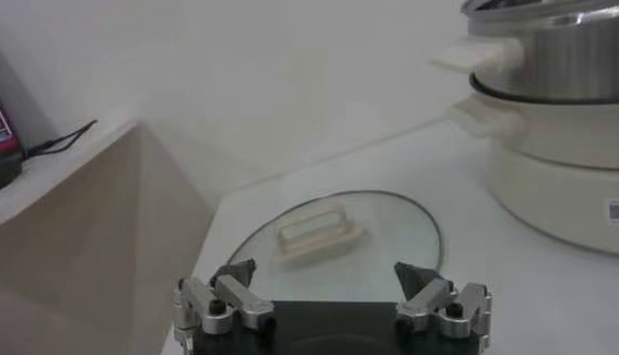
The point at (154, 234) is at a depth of 75.6 centimeters.
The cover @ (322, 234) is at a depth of 41.5 centimeters.
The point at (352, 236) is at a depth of 40.7 centimeters.
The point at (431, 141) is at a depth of 60.2 centimeters.
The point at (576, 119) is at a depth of 25.9 centimeters.
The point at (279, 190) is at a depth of 64.5 centimeters.
